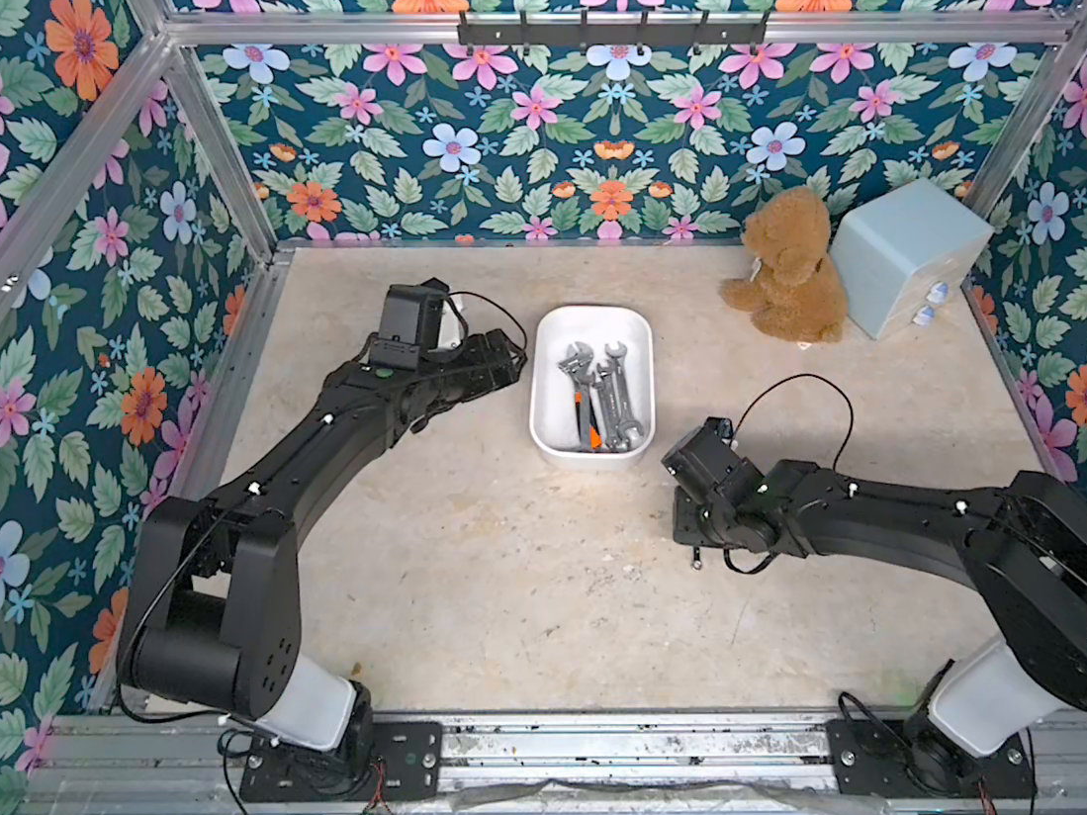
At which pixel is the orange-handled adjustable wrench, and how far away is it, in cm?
(577, 360), 106.1 cm
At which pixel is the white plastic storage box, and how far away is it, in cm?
(552, 390), 104.3 cm
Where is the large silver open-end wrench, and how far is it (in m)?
(627, 430), 0.986 m
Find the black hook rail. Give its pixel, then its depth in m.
(581, 33), 0.940 m
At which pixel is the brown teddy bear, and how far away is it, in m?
(793, 291), 1.037 m
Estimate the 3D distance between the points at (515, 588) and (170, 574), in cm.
49.2
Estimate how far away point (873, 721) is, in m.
0.751
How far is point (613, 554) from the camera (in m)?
0.896
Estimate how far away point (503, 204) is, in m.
1.202
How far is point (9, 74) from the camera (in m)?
0.728
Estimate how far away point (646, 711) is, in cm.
79.4
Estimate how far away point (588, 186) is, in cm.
118.2
